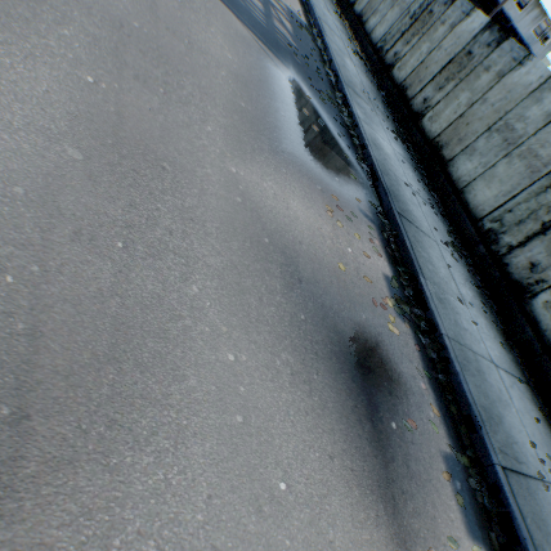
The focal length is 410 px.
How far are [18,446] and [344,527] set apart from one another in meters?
2.28

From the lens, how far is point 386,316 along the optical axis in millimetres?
5542

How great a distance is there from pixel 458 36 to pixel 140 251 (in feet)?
46.9

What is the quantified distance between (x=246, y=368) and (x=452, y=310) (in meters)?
4.81

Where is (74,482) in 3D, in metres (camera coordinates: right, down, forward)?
(-1.01, 1.04, 1.94)

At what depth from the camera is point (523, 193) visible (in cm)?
947

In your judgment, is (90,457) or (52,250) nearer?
(90,457)

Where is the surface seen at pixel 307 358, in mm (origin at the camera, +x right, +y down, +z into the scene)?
(293, 793, 3822)

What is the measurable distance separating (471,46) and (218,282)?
42.9ft

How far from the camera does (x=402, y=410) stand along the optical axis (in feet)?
14.5

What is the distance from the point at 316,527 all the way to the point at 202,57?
6.43 metres

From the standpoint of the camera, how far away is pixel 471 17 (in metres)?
13.6

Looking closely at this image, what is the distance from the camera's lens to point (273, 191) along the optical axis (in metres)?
5.45

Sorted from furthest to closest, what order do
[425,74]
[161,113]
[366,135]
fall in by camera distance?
[425,74]
[366,135]
[161,113]

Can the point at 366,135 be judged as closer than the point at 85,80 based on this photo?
No

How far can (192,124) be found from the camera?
504cm

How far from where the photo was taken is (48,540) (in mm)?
1732

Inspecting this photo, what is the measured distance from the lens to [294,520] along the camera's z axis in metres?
2.65

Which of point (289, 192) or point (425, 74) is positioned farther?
point (425, 74)

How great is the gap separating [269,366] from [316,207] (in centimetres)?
322

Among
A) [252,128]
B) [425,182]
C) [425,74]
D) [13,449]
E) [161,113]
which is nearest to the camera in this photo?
[13,449]

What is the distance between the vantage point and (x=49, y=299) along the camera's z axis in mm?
2462

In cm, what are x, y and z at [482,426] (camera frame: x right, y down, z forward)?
(255, 189, 502)
